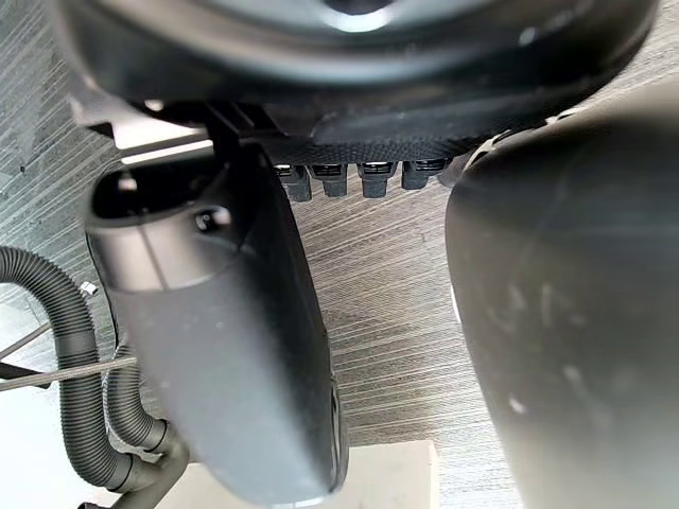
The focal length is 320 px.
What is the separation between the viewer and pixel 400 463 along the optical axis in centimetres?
68.7

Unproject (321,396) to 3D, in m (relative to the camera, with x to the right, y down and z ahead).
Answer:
(-0.006, 0.034, 0.080)

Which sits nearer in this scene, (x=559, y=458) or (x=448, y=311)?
(x=559, y=458)

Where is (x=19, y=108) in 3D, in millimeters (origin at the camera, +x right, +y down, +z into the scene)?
(-894, -409, 849)

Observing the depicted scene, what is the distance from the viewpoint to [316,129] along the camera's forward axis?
0.06 meters

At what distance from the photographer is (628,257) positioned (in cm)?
6.3

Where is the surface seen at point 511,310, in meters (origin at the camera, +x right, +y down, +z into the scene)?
(0.039, 0.012, 0.076)

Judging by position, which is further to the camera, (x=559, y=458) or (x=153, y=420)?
(x=153, y=420)

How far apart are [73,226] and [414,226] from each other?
3.034 feet

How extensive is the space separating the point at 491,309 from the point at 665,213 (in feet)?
0.12

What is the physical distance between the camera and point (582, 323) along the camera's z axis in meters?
0.07

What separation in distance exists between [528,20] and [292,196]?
9.9 cm

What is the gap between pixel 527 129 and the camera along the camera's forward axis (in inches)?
2.90

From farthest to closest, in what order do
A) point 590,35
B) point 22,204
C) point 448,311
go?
point 22,204, point 448,311, point 590,35

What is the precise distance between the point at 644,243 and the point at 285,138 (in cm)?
7.7

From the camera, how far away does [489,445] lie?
751 mm

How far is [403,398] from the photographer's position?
2.559ft

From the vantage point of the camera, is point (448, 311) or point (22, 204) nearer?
point (448, 311)

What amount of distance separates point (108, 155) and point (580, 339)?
1017mm

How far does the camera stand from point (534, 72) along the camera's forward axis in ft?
0.17

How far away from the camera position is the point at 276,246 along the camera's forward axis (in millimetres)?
67

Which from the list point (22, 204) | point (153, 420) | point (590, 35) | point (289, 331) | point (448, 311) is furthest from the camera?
point (22, 204)
